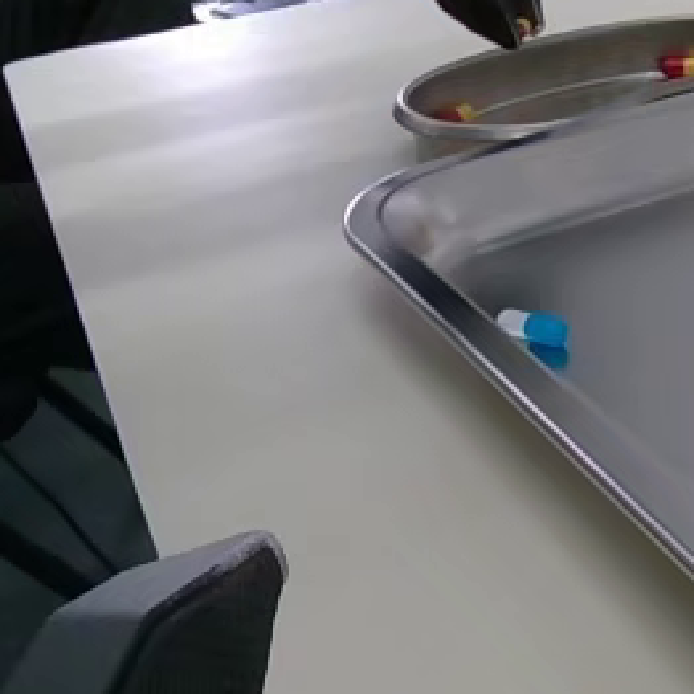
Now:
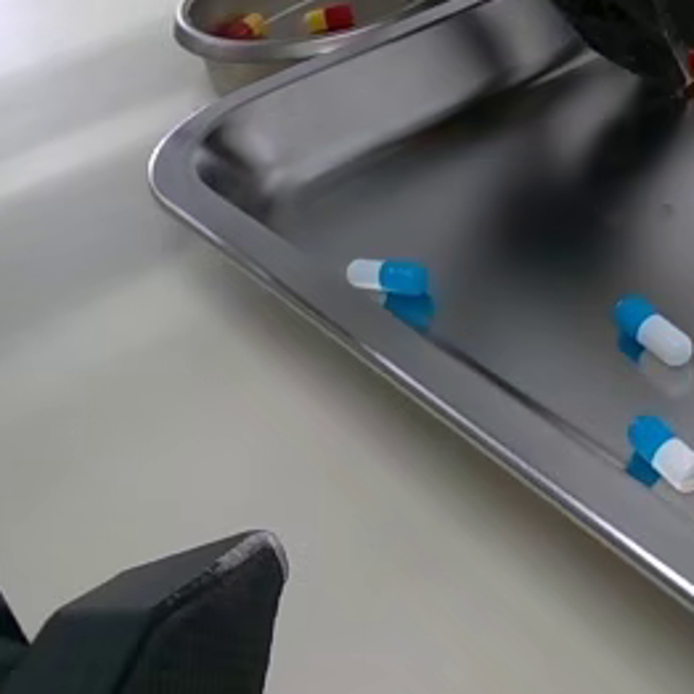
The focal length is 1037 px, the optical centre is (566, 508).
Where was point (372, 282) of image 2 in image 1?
[517, 330]
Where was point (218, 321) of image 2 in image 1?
[380, 347]
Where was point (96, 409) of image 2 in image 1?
[262, 402]
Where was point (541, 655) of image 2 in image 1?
[598, 654]
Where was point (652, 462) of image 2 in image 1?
out of view
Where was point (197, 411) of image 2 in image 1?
[345, 415]
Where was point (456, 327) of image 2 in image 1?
[585, 375]
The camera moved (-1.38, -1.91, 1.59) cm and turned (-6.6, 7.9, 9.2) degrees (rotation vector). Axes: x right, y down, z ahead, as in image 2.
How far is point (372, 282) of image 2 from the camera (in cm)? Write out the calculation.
Same point in image 1: (517, 330)
Lens distortion: small
Without the rotation = (517, 330) rotated by (6.6, -7.9, -9.2) degrees = (330, 222)
Shift in y = 222 - 282 = -60 px
Pixels from centre = 222 - 508 = -286 px
Depth = (focal length × move down - pixels from centre × move ahead) / shift = (1037 × (-1.91) - (-286) × 1.59) / (-60) = (-1980.67 - (-454.74)) / (-60) = -1525.93 / (-60) = 25.4 cm
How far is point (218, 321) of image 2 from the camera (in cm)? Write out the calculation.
Same point in image 1: (380, 347)
Lens distortion: small
Without the rotation = (380, 347) rotated by (6.6, -7.9, -9.2) degrees = (187, 260)
Shift in y = 260 - 321 = -61 px
Pixels from centre = 260 - 508 = -248 px
Depth = (focal length × move down - pixels from centre × move ahead) / shift = (1037 × (-1.91) - (-248) × 1.59) / (-61) = (-1980.67 - (-394.32)) / (-61) = -1586.35 / (-61) = 26.0 cm
